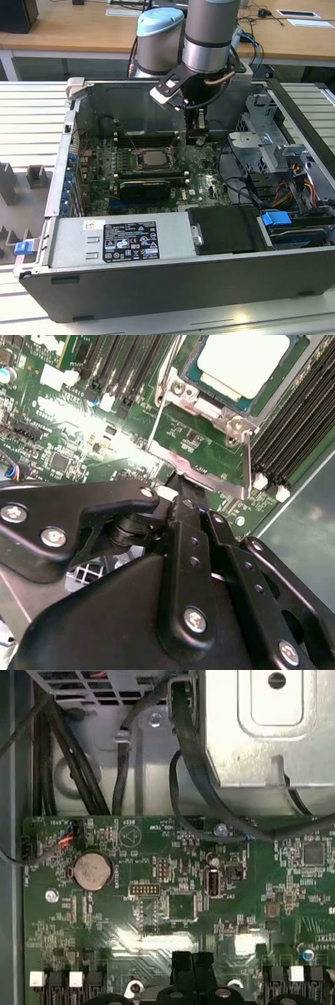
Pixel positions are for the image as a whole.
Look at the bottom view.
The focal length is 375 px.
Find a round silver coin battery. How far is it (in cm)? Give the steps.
Location: (94, 871)
Opposite edges: (79, 857), (107, 884)
Size in pixels = sqrt((107 - 79)**2 + (884 - 857)**2) = 39 px
Physical size ~ 2.1 cm
Distance from the camera = focal length * physical size / size in pixels = 375 * 2.1 / 39 = 20.2 cm
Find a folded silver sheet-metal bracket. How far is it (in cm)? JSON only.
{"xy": [277, 687], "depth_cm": 12.6}
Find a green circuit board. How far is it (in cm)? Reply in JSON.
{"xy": [182, 914], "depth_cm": 20.8}
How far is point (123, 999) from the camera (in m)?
0.108
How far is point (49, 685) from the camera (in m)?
0.178
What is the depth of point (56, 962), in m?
0.208
